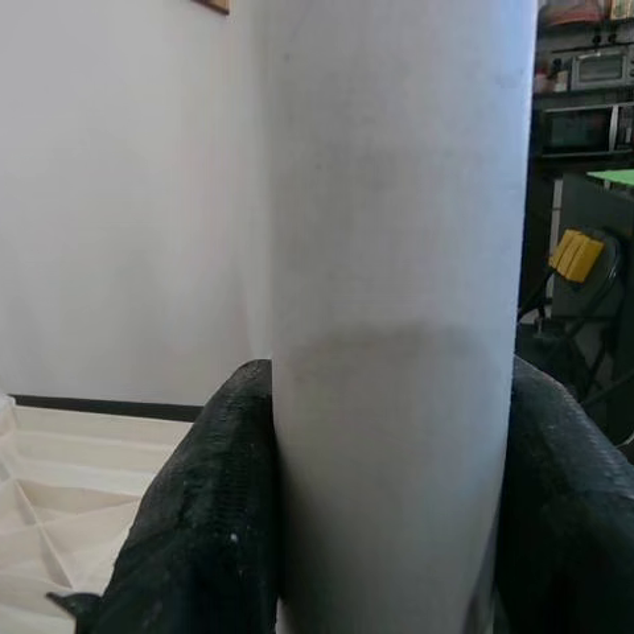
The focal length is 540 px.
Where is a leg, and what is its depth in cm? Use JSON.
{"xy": [392, 332], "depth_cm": 5.8}
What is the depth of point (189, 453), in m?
0.064
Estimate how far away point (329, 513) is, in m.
0.064
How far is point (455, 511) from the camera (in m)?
0.063
